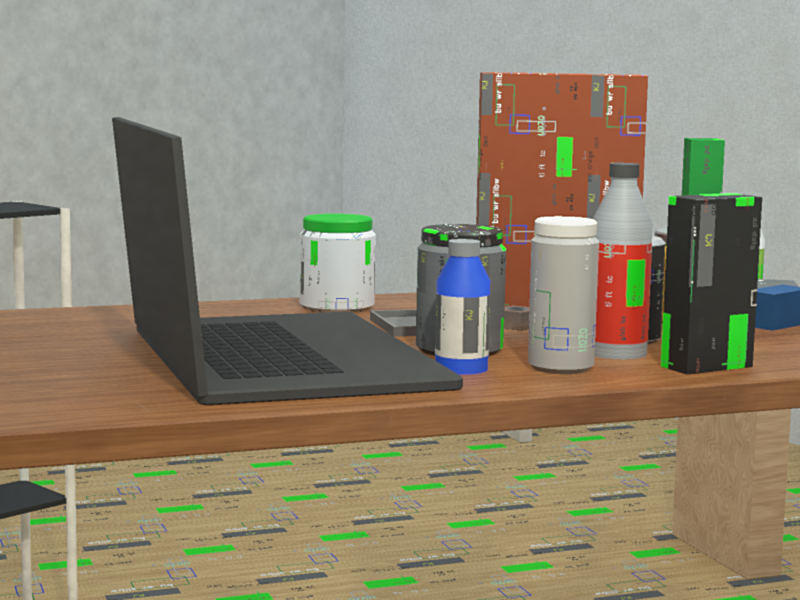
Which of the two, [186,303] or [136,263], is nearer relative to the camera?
[186,303]

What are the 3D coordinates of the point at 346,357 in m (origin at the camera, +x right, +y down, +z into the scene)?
(-0.051, 0.055, 1.415)

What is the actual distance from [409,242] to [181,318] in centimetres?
461.6

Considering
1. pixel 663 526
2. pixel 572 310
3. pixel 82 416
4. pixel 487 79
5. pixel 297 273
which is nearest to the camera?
pixel 82 416

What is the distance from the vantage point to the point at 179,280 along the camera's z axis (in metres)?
1.27

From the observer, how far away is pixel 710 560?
12.008ft

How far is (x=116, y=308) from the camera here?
1.73 m

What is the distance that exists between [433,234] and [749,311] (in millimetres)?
318

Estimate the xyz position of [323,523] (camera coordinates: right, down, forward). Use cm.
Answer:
(-20.1, 58.8, 389.6)

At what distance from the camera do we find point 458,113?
564.1 cm

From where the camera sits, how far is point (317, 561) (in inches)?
141.93

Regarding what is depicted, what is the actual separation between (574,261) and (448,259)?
119mm

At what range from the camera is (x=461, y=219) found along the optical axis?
5688mm

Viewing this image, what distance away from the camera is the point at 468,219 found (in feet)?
18.58

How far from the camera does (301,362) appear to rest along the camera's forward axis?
54.50 inches

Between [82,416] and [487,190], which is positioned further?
[487,190]

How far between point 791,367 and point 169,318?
609mm
